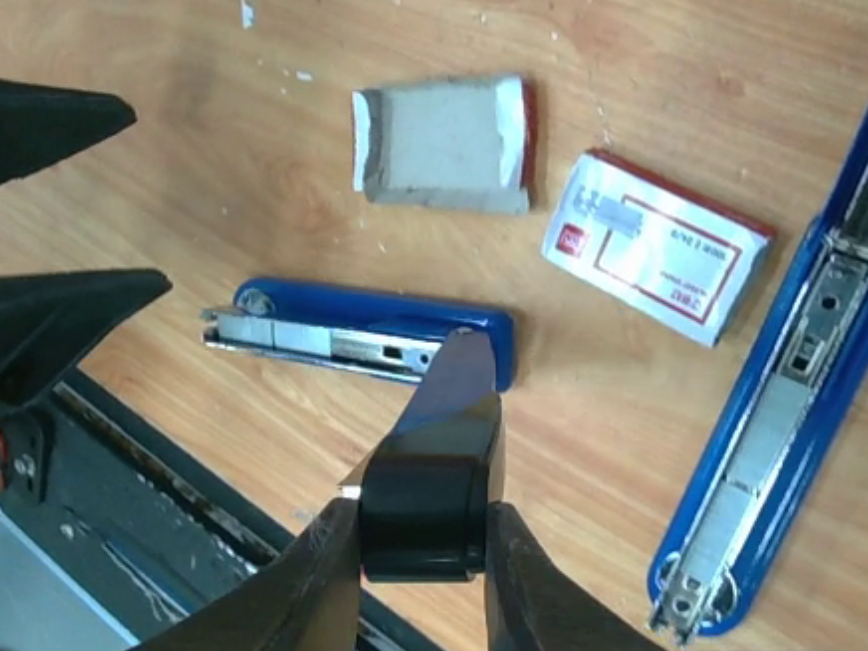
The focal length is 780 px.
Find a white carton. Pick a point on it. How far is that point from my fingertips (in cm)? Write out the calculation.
Where the fingertips would meet: at (424, 519), depth ≈ 14.9 cm
White carton: at (634, 233), depth ≈ 25.3 cm
Forward = object depth - fingertip depth = 25.3 - 14.9 = 10.4 cm
Right of the fingertips ≈ 6.4 cm
Down from the fingertips ≈ -8.0 cm
Distance = √(forward² + right² + down²) = √(10.4² + 6.4² + (-8.0)²) = 14.6 cm
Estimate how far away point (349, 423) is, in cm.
36.0
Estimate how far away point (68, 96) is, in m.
0.296
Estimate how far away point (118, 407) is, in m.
0.464
